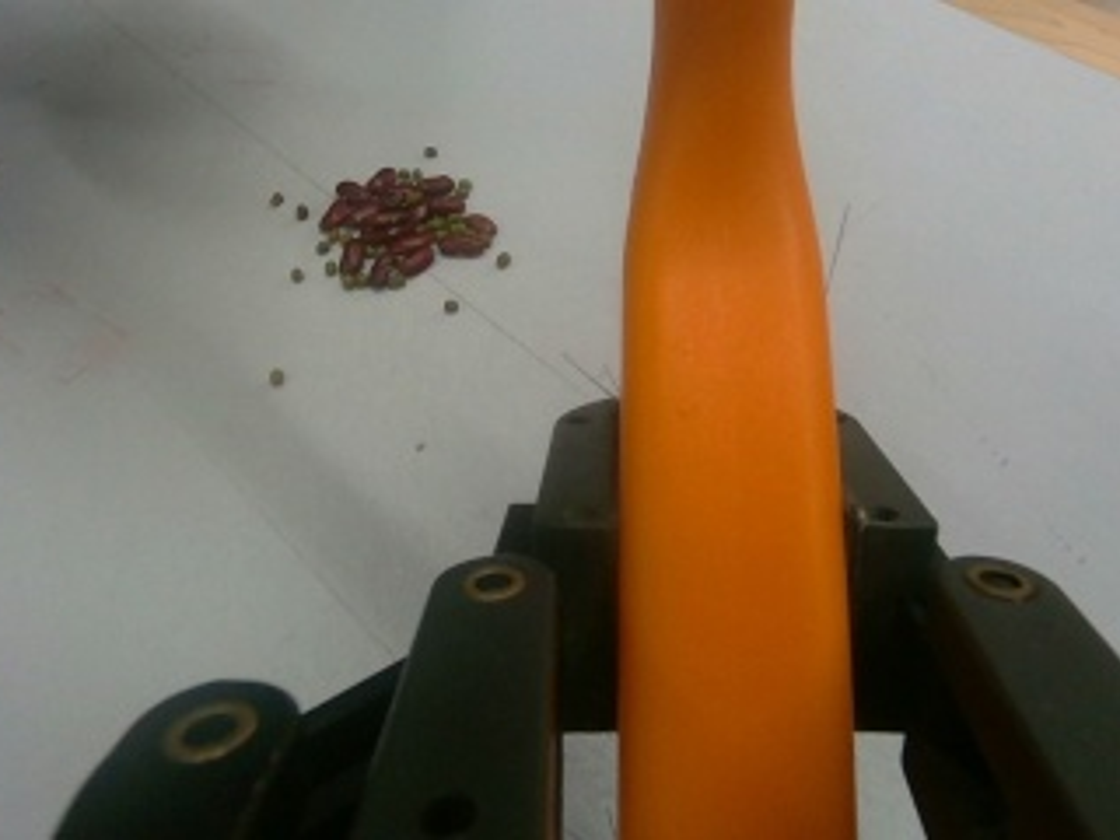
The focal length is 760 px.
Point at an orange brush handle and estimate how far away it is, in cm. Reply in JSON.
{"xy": [733, 621], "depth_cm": 7.2}
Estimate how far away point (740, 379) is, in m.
0.08
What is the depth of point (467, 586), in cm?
7.2
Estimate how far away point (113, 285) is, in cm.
25.6
